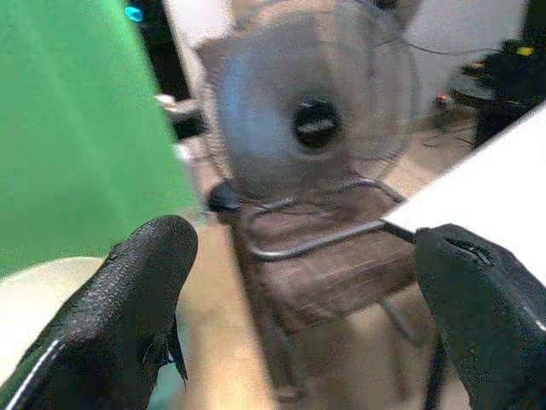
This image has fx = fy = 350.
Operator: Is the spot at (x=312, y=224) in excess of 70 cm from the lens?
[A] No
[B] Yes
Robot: B
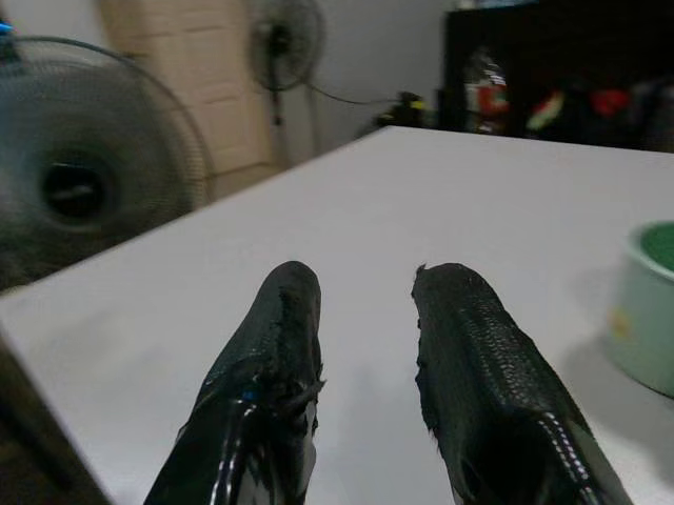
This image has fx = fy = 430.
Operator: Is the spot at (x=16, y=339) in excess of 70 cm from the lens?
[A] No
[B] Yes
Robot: A
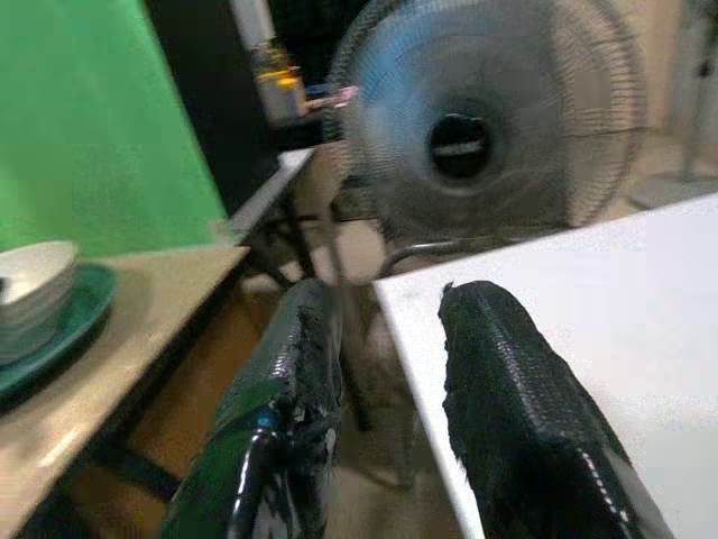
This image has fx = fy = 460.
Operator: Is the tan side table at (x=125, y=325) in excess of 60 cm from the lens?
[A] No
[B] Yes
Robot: A
